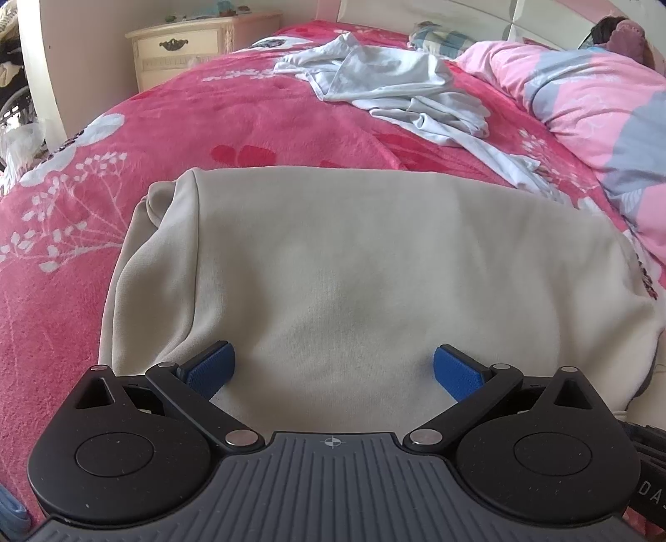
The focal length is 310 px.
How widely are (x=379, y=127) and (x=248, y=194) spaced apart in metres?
0.238

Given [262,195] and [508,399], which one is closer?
[508,399]

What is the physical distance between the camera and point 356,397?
0.425ft

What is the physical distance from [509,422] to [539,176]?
1.185ft

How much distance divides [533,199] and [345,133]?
22.0 centimetres

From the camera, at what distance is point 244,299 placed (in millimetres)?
156

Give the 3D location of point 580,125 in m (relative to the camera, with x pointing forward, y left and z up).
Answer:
(0.381, -0.447, 0.271)

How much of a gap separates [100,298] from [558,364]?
28.4 centimetres

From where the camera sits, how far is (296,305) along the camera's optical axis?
0.156 m

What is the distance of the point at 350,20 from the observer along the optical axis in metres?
0.874

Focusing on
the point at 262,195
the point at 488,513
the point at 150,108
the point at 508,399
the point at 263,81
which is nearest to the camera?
the point at 488,513

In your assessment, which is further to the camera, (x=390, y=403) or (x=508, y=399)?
(x=390, y=403)

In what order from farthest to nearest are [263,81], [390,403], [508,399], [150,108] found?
[263,81], [150,108], [390,403], [508,399]

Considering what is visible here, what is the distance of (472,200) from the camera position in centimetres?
20.8

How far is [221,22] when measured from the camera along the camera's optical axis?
2.414 feet

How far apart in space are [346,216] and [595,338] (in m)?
0.188

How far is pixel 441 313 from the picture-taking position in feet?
0.504

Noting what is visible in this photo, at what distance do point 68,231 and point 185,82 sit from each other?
1.218ft

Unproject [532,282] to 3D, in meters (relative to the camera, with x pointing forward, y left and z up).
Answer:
(0.166, -0.124, -0.005)

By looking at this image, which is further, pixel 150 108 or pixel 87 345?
pixel 150 108

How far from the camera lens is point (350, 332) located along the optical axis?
14.9cm

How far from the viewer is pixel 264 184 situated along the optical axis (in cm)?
20.9

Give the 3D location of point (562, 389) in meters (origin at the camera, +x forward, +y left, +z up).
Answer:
(0.073, -0.071, -0.036)
